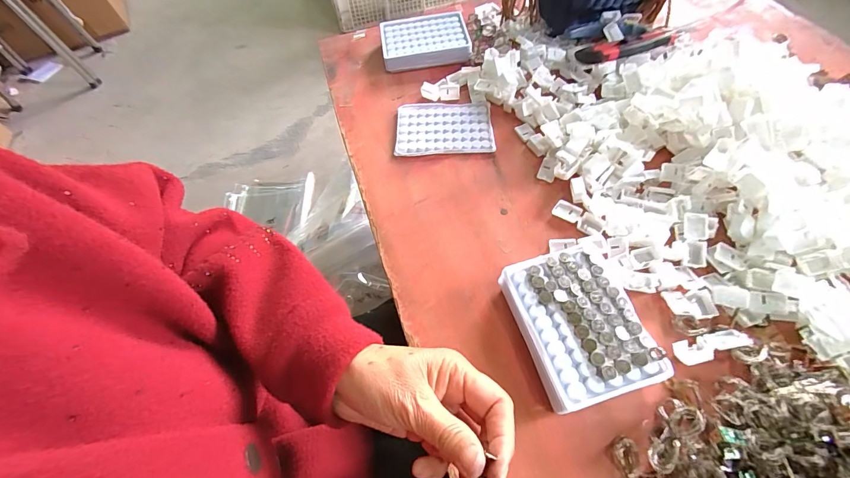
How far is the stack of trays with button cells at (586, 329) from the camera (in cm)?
33.4
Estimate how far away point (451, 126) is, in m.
0.494
